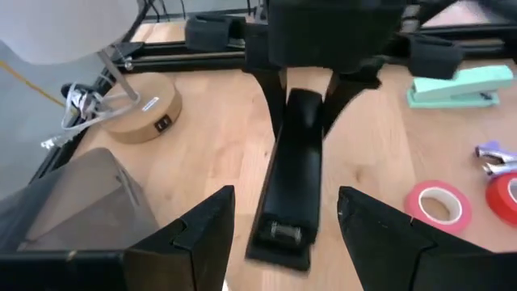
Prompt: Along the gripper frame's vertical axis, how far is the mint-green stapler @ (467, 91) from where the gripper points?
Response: 0.7 centimetres up

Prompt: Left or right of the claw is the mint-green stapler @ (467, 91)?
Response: Right

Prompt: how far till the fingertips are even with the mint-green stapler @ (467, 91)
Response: 27.1 centimetres

